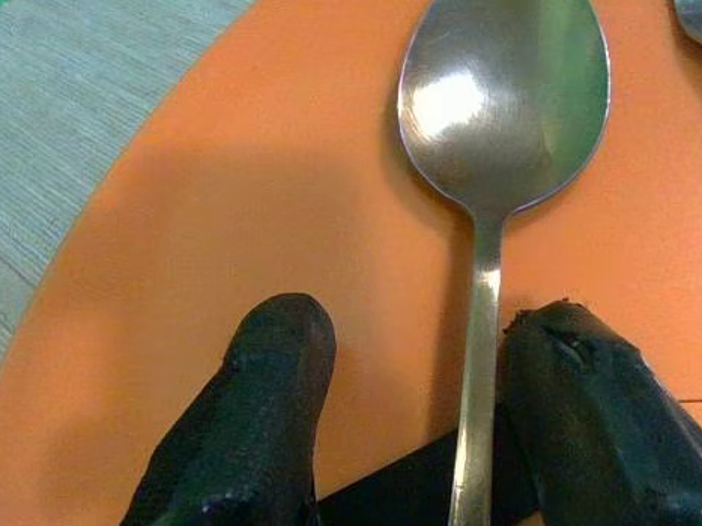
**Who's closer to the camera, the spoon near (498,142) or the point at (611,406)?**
The point at (611,406)

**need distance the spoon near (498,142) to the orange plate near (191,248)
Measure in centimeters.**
6 cm

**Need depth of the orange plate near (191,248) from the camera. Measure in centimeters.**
12 cm

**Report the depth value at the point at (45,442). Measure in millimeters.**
112 mm

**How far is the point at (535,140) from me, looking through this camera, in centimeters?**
11 cm

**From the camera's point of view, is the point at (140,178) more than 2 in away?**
Yes

